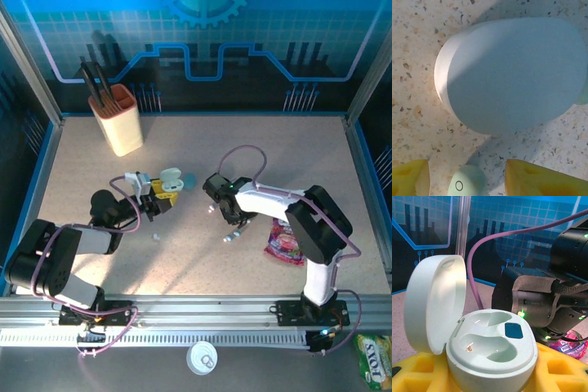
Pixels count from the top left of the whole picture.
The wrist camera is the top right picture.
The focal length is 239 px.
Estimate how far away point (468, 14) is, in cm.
9.8
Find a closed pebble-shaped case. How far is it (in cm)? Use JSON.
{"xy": [511, 74], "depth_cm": 8.0}
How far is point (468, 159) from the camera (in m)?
0.111
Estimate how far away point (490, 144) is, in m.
0.114
